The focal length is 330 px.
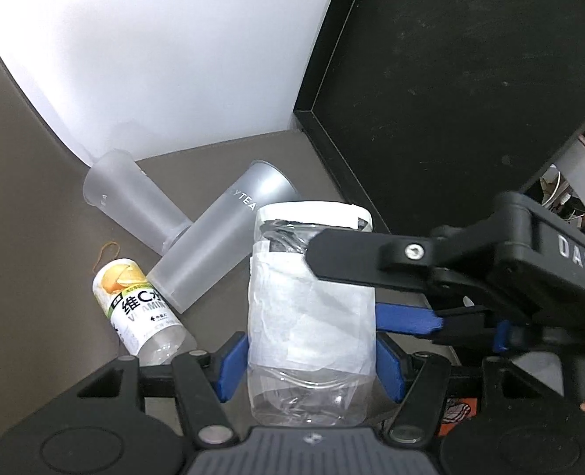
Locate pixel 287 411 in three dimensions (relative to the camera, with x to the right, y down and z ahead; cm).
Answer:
(-0.3, 7.1, 12.0)

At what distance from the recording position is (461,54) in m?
0.26

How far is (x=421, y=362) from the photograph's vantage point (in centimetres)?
9.5

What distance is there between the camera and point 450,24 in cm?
25.8

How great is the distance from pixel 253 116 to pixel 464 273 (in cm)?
48.7

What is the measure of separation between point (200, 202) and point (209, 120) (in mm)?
157

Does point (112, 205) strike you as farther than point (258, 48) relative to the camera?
No

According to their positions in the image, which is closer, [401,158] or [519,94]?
[519,94]

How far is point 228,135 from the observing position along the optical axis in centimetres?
52.2

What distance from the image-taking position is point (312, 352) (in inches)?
4.80

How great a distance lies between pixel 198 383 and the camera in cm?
7.9

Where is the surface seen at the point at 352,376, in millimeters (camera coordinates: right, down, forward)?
(24, 55, 120)

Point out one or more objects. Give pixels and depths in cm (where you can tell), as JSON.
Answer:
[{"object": "clear plastic cup", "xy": [311, 319]}, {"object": "small vitamin bottle", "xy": [140, 311], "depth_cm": 27.4}, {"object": "black panel", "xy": [469, 100], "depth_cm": 27.1}, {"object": "grey table", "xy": [30, 254]}]

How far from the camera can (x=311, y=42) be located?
421mm

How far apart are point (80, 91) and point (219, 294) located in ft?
1.13

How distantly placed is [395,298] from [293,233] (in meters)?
0.27

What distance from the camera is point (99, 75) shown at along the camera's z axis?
346 mm
